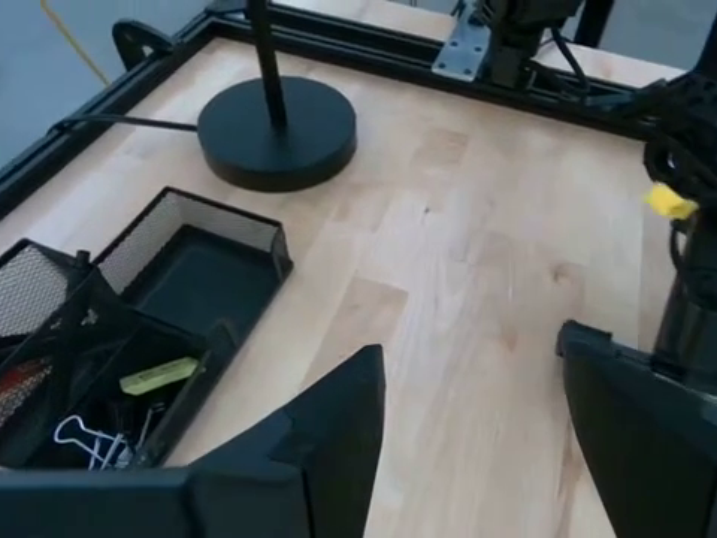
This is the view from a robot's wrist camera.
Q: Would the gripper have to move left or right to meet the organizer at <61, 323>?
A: The answer is left.
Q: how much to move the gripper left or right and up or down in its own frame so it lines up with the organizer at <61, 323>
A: It's 20.8 cm to the left and 5.8 cm down in the gripper's frame.
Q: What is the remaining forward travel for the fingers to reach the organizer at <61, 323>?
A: Estimated 13.7 cm.
